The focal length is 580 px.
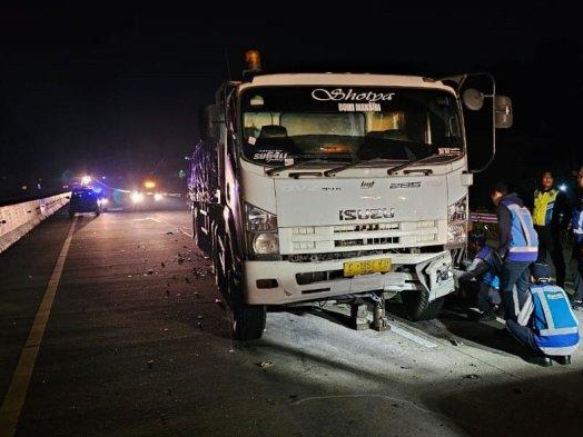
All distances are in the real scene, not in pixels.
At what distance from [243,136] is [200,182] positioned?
6.51 metres

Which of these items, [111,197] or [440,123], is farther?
[111,197]

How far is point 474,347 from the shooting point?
5831 millimetres

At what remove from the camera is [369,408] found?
4.39 meters

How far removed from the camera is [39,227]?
22695 mm

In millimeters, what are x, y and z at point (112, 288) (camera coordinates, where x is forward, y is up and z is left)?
(9469, -1133, 2887)

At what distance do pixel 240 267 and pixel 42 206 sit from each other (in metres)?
25.1

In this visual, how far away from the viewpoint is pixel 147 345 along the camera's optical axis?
624 cm

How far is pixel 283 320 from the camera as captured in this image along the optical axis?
7178 millimetres

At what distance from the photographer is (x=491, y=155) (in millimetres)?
6206

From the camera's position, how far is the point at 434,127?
6.26 metres

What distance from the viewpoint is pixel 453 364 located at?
5.34 metres

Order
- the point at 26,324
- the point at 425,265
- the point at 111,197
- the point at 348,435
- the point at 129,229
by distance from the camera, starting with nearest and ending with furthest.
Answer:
the point at 348,435 → the point at 425,265 → the point at 26,324 → the point at 129,229 → the point at 111,197

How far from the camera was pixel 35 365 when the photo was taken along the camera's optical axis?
5651 mm

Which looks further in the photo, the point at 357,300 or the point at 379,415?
the point at 357,300

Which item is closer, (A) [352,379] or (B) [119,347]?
(A) [352,379]

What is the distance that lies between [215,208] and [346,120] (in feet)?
10.2

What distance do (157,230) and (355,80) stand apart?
47.8 feet

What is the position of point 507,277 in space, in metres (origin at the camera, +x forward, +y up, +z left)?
(6.27, -0.64, -2.34)

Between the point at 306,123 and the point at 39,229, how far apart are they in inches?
720

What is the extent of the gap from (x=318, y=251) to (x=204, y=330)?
1.97 m

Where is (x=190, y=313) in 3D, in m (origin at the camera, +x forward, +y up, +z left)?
(7.66, -1.24, 1.32)

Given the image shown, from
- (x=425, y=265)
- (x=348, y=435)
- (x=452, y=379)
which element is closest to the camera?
(x=348, y=435)
